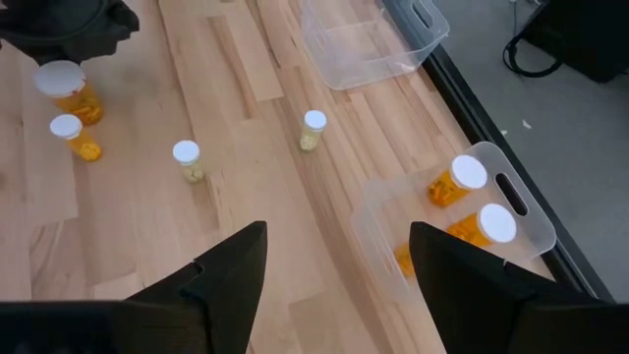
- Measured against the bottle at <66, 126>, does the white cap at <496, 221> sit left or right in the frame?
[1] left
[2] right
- [2] right
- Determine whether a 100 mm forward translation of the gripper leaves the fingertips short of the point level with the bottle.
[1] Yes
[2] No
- [1] Yes
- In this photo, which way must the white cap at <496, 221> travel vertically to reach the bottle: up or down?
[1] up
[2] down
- [1] up
